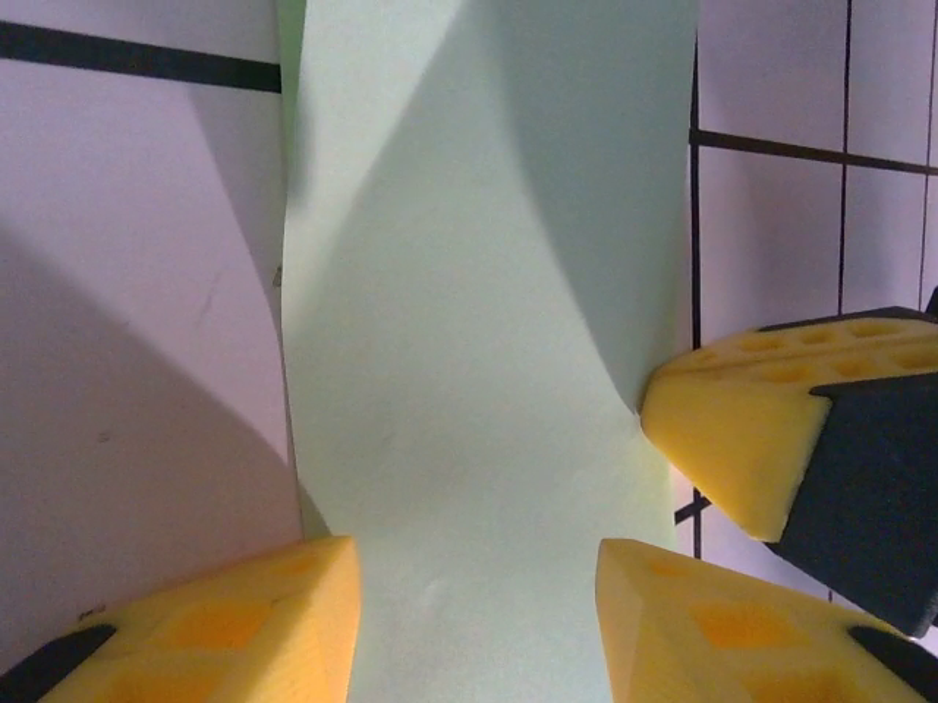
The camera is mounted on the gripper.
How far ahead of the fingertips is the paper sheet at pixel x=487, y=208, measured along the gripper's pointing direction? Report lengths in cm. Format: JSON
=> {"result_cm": 4.0}
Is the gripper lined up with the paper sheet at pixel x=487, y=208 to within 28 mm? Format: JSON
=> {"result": false}
